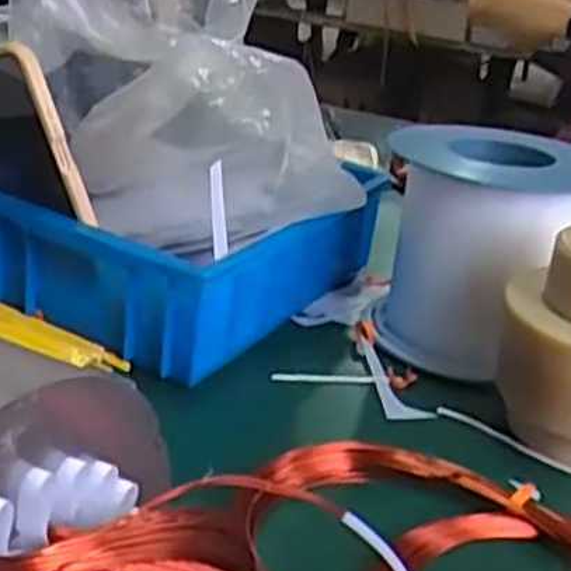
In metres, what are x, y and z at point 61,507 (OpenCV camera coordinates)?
(-0.053, 0.053, 0.221)

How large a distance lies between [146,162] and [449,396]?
0.249m

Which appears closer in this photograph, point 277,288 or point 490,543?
point 490,543

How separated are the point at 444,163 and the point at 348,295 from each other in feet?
0.512

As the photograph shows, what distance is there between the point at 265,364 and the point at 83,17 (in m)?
0.256

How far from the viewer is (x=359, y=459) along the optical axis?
50.7 centimetres

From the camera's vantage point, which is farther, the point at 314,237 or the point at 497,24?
the point at 497,24

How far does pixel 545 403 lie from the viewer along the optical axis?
0.538 m

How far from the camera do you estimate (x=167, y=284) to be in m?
0.548

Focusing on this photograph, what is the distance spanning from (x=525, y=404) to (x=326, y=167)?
0.627 ft

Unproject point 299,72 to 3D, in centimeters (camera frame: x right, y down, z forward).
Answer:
(1.0, -15.1, 65.2)

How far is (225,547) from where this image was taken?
0.247 meters

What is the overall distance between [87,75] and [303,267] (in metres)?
0.210

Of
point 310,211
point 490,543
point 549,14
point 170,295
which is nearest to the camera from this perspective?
point 490,543

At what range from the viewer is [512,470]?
546 mm

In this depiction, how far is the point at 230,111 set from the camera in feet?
1.885

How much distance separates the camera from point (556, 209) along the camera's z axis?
0.604 meters

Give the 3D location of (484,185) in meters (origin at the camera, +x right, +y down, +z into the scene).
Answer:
(0.131, -0.066, 0.614)

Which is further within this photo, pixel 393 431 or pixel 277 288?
pixel 277 288

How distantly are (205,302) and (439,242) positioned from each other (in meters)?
0.178

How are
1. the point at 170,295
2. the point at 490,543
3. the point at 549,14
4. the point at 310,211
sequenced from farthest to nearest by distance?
the point at 549,14 > the point at 310,211 > the point at 170,295 > the point at 490,543

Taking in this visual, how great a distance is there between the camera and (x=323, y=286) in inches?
28.30

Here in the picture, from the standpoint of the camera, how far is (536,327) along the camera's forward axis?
523 millimetres
